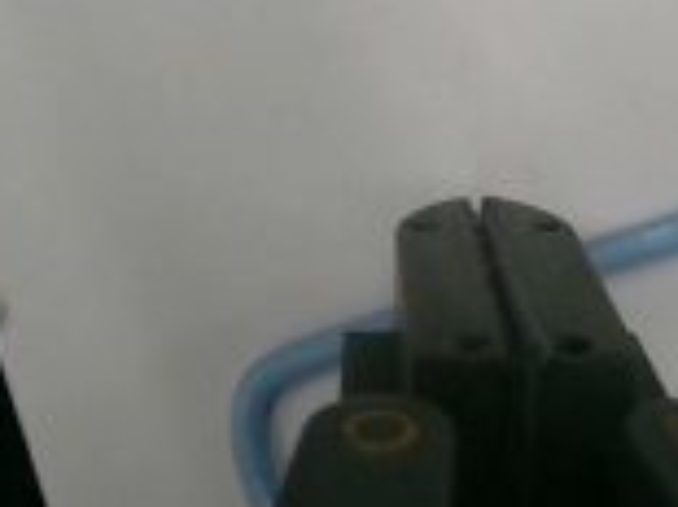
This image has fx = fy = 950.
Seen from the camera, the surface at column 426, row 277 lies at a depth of 3.4 in.
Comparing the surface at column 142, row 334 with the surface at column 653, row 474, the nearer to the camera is the surface at column 653, row 474.
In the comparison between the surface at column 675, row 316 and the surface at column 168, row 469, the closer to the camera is the surface at column 675, row 316.
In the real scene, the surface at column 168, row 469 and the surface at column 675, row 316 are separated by 2.5 in, point to point.
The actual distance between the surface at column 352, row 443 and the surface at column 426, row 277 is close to 0.9 in.
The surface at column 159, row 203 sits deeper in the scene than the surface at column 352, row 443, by 2.3 in.
